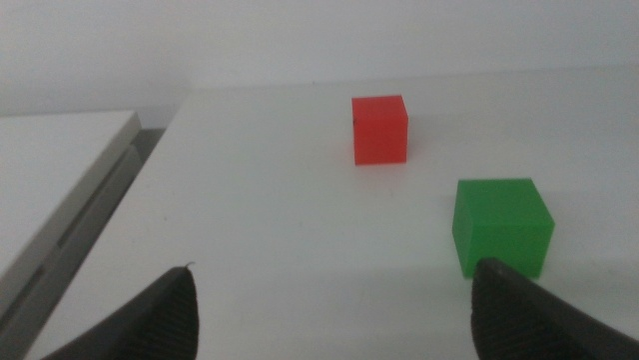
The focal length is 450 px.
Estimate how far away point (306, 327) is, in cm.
29.1
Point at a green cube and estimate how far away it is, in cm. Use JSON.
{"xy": [503, 225], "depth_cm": 28.6}
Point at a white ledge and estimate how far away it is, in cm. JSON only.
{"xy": [50, 190], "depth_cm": 45.0}
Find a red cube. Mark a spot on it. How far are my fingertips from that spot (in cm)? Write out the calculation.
Where the fingertips would meet: at (334, 298), depth ≈ 11.9 cm
Red cube: at (379, 127), depth ≈ 41.8 cm
Forward = object depth - fingertip depth = 41.8 - 11.9 = 29.9 cm
Right of the fingertips ≈ 5.2 cm
Down from the fingertips ≈ -8.0 cm
Straight-line distance = sqrt(forward^2 + right^2 + down^2) = sqrt(29.9^2 + 5.2^2 + (-8.0)^2) = 31.4 cm
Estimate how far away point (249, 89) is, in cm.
62.4
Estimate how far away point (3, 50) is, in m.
0.606
